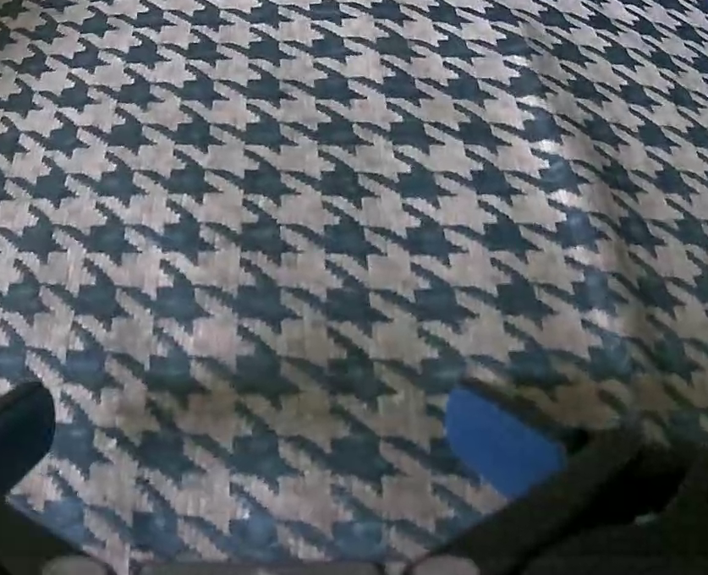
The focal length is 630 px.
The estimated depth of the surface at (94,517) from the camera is fifteen centimetres.
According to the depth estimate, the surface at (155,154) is twenty-one centimetres from the camera.
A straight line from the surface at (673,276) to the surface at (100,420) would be eighteen centimetres long.
